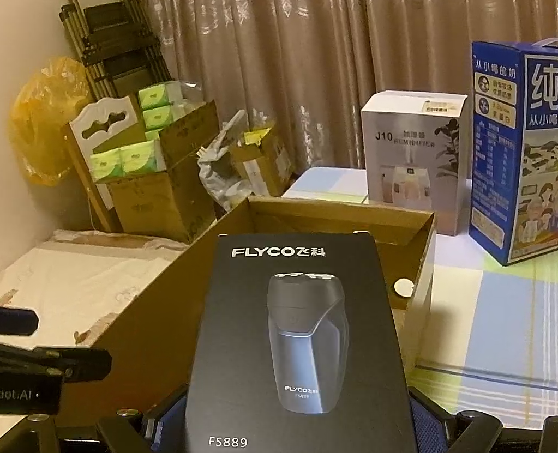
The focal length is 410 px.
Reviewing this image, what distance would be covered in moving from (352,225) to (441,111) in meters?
0.214

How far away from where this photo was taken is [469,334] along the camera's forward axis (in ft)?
1.275

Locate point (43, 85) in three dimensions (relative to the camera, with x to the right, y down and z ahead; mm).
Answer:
(-878, -566, 1285)

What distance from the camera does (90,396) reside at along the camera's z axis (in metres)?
0.270

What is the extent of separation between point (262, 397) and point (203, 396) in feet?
0.060

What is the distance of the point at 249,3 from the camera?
1.536m

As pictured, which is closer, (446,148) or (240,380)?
(240,380)

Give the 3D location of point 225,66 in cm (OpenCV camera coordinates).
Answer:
(-24.7, -73.4, 174.7)

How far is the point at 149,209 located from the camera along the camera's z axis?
1.263 m

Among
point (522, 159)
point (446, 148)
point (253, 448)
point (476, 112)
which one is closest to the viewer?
point (253, 448)

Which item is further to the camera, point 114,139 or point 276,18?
point 276,18

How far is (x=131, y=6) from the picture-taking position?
67.89 inches

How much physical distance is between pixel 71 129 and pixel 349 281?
140.9cm

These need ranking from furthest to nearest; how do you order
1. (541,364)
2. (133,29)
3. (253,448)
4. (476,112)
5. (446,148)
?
(133,29) → (446,148) → (476,112) → (541,364) → (253,448)

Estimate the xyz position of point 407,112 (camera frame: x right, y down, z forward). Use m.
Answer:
(0.163, -0.153, 0.498)

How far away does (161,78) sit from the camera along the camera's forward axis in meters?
1.903

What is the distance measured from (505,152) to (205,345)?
428 mm

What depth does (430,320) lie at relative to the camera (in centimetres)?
41.7

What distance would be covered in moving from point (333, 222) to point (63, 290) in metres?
1.059

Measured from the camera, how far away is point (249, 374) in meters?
0.121

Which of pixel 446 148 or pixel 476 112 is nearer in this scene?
pixel 476 112

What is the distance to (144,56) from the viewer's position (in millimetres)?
1831

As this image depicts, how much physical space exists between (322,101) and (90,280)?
1.141 metres
